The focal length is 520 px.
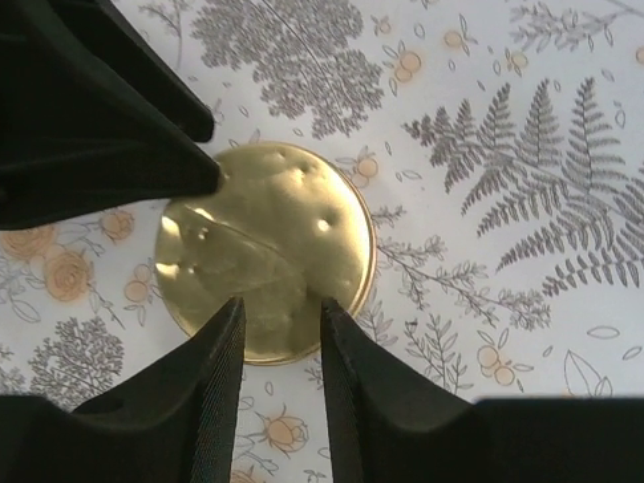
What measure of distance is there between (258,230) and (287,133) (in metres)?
0.095

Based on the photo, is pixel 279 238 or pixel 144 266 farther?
pixel 144 266

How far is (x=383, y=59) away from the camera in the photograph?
0.272m

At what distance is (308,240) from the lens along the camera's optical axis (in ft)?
0.619

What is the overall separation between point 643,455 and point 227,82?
0.912ft

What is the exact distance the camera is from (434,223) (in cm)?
25.2

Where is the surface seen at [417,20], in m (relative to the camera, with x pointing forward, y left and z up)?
(0.274, -0.049, 0.115)

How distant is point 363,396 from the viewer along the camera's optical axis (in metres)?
0.081

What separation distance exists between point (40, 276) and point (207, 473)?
241 millimetres

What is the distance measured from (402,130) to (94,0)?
0.153m

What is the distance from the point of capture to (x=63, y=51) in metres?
0.131

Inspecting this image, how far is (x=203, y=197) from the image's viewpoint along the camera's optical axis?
0.198 meters

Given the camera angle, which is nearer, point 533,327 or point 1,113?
point 1,113

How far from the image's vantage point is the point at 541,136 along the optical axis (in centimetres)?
25.3

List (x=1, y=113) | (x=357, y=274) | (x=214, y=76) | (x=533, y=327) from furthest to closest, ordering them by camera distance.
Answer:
(x=214, y=76), (x=533, y=327), (x=357, y=274), (x=1, y=113)

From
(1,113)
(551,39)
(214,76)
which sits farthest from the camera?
(214,76)

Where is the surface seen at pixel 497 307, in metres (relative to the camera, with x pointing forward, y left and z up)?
(0.241, -0.079, -0.030)

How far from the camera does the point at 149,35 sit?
0.296m

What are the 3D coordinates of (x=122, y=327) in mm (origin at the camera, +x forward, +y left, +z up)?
(264, 104, -45)

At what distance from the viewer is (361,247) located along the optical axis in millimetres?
186

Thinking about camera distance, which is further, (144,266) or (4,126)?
(144,266)

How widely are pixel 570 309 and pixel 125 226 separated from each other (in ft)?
0.729

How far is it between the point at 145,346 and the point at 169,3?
7.76 inches
